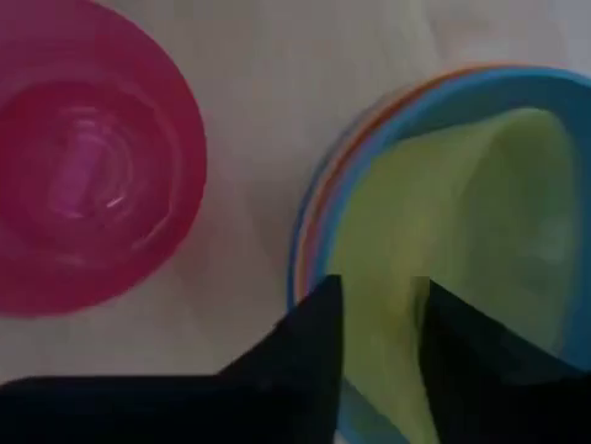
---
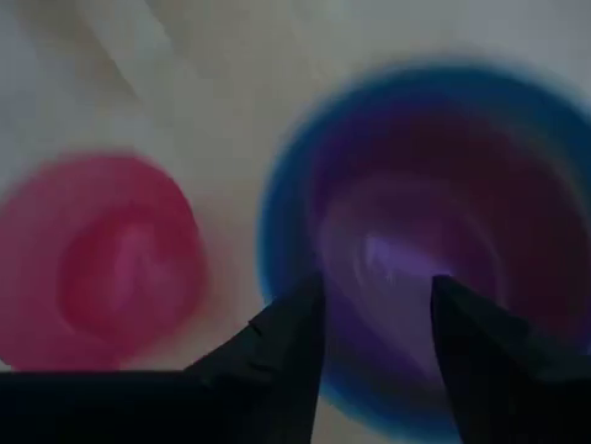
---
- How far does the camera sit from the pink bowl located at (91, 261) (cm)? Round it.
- Measured from the camera, the pink bowl located at (91, 261) is 26 centimetres away.
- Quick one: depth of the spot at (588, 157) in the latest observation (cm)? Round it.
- Relative to the camera, the spot at (588, 157) in the latest observation sits at a depth of 17 centimetres.
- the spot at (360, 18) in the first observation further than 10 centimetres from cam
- yes
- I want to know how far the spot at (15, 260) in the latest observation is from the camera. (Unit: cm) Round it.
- The spot at (15, 260) in the latest observation lies at roughly 24 centimetres from the camera.
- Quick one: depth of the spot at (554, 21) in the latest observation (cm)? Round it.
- Judging by eye, the spot at (554, 21) in the latest observation is 28 centimetres from the camera.
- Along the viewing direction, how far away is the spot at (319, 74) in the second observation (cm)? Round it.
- From the lens, the spot at (319, 74) in the second observation is about 28 centimetres away.
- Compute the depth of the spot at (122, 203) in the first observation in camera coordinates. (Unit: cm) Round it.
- The image puts the spot at (122, 203) in the first observation at a depth of 19 centimetres.
